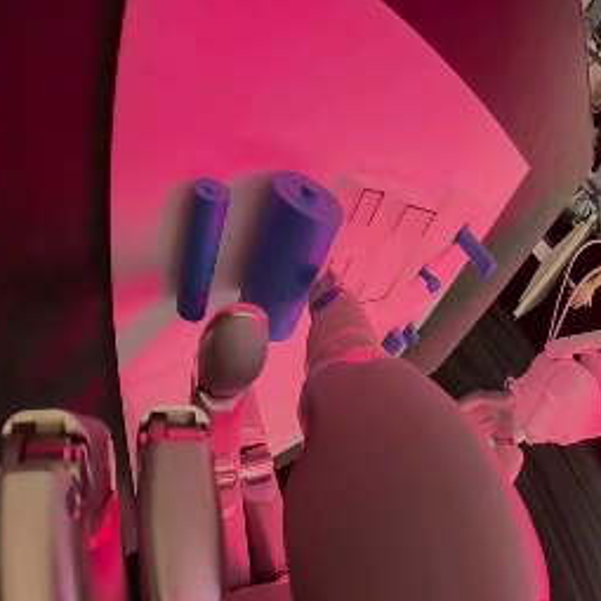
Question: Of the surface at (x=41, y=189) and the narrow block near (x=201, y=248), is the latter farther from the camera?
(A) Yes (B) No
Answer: (A) Yes

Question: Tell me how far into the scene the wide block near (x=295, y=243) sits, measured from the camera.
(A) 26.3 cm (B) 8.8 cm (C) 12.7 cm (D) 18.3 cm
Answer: (C) 12.7 cm

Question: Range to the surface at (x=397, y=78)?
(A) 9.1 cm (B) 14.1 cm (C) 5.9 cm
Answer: (B) 14.1 cm

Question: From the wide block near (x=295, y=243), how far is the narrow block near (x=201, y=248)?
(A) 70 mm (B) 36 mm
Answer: (B) 36 mm

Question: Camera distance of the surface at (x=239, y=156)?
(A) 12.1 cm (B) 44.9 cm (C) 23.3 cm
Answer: (A) 12.1 cm

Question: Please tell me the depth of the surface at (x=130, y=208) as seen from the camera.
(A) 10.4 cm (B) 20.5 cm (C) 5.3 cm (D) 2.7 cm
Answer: (A) 10.4 cm

